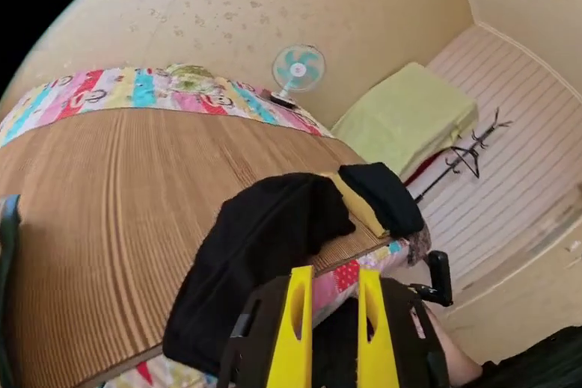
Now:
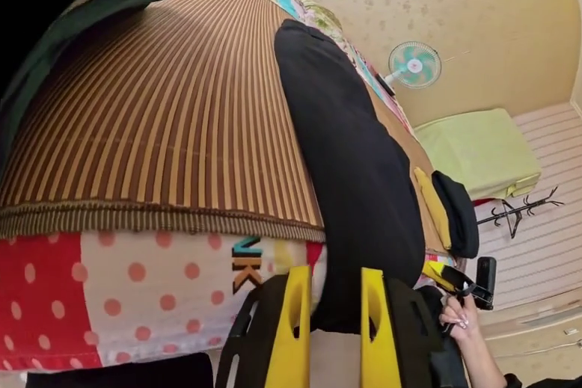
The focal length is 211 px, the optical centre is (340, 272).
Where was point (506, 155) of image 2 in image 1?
[433, 104]
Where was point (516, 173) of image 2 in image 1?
[452, 116]
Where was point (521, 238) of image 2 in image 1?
[487, 173]
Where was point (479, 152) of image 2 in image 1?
[406, 114]
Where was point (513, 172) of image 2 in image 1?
[448, 116]
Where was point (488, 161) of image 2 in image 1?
[418, 118]
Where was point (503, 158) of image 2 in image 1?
[431, 108]
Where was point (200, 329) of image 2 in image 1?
out of view
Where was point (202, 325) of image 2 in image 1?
out of view
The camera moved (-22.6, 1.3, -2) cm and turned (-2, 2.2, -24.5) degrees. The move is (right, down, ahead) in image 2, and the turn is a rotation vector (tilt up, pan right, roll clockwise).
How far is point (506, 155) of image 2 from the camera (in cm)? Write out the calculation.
Same point in image 1: (433, 104)
Lens distortion: too large to triangulate
Depth ≈ 151.2 cm
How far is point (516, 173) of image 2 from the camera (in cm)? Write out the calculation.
Same point in image 1: (452, 116)
Lens distortion: too large to triangulate
Depth ≈ 149.5 cm
